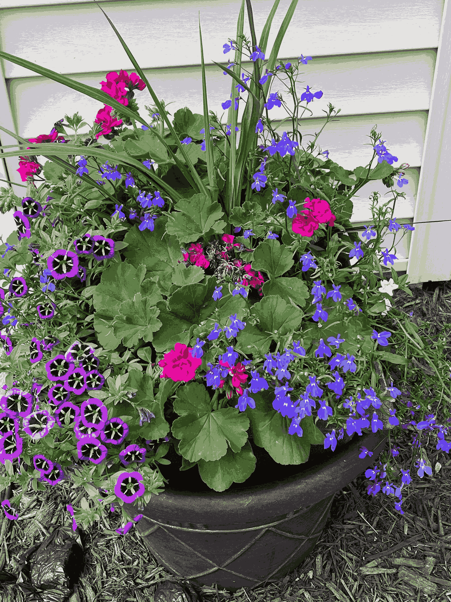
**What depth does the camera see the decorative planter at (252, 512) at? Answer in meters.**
0.930 m

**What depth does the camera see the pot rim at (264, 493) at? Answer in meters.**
0.930 m

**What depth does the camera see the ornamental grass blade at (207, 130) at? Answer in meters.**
0.997 m

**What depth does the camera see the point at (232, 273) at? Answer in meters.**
1.003 m

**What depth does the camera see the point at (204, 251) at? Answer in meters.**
1.052 m

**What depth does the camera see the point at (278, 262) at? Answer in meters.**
1.002 m

